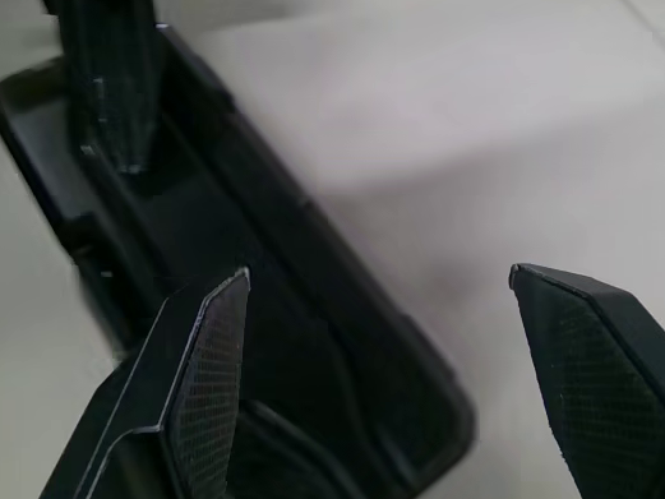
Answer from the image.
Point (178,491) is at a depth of 0.061 m.
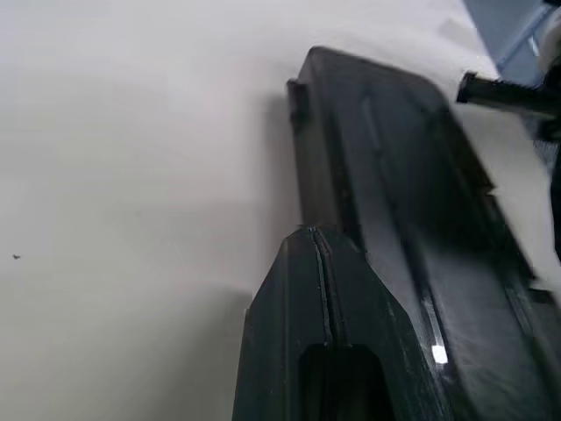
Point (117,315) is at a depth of 0.090 m.
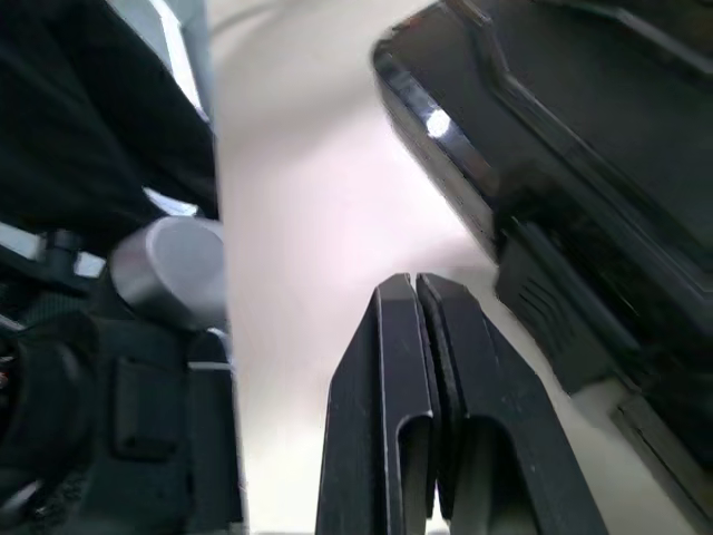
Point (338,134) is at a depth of 0.164 m.
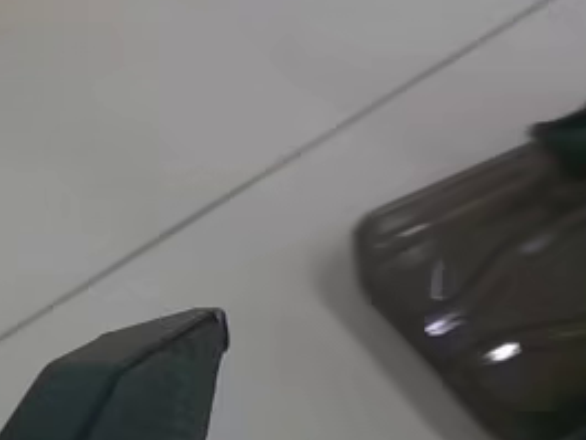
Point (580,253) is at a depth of 0.222 m.
